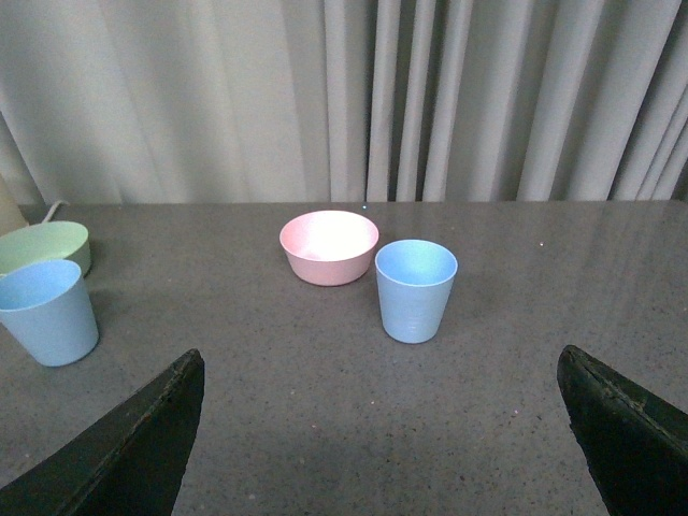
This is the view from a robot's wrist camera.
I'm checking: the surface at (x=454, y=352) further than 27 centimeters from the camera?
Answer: yes
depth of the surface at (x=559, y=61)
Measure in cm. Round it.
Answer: 57 centimeters
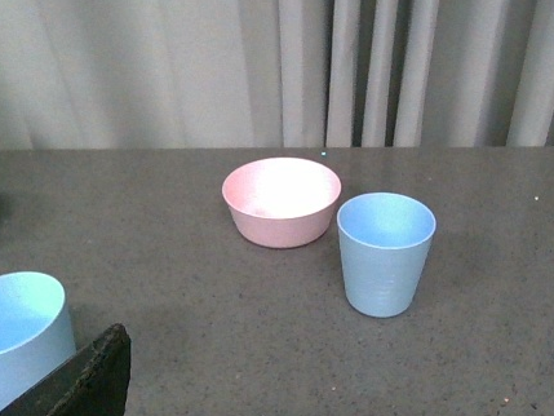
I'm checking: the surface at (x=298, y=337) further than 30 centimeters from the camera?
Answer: yes
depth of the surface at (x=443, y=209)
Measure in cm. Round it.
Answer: 55 centimeters
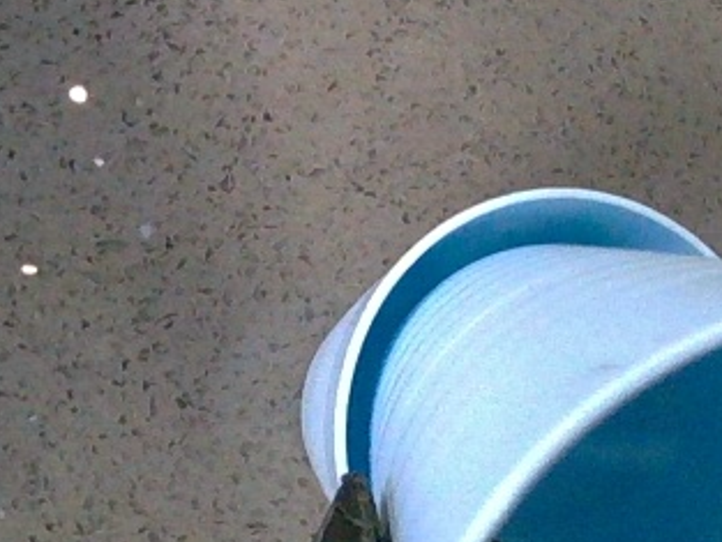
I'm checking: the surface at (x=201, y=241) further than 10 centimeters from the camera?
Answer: yes
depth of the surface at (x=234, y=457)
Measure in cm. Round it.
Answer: 21 centimeters
